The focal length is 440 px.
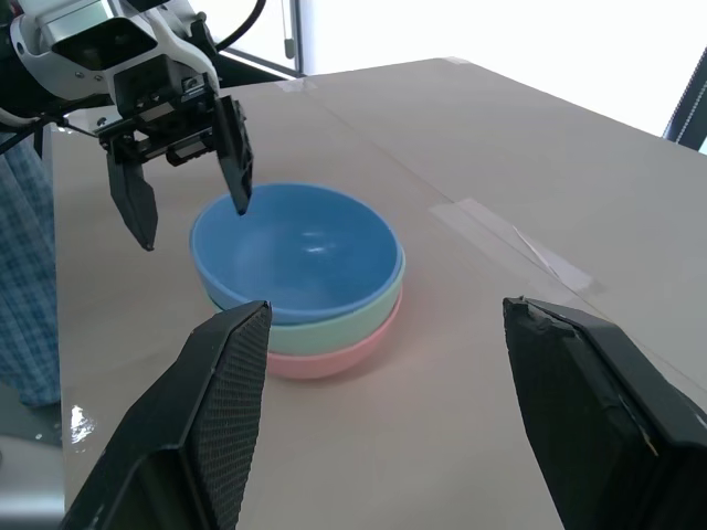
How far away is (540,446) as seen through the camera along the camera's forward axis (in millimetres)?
81

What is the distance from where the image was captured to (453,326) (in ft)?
1.12

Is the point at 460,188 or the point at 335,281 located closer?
the point at 335,281

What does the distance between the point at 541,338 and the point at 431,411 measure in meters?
0.22

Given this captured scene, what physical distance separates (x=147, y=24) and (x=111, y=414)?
0.23 m

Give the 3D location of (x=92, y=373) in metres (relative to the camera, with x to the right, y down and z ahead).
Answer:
(-0.175, 0.074, 0.298)

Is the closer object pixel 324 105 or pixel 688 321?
pixel 688 321

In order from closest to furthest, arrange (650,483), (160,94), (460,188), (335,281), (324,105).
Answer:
(650,483)
(160,94)
(335,281)
(460,188)
(324,105)

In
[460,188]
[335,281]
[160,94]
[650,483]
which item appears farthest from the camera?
[460,188]

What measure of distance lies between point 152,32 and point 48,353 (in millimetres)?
933

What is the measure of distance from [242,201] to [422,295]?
7.30 inches

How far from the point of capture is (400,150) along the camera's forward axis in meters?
0.58

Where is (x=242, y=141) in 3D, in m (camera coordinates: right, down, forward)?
(-0.059, -0.069, 0.245)

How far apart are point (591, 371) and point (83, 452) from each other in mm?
286

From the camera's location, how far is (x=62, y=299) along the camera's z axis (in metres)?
0.35

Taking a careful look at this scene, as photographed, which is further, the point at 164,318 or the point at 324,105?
the point at 324,105

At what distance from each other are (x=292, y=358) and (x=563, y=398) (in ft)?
0.65

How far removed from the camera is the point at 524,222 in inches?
18.06

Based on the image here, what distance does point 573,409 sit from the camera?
0.228 feet

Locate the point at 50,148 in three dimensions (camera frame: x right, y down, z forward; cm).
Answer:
(-37.9, -15.0, 55.4)

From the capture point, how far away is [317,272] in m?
0.33

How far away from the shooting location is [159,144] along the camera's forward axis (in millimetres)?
271

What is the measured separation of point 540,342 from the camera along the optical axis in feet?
0.27
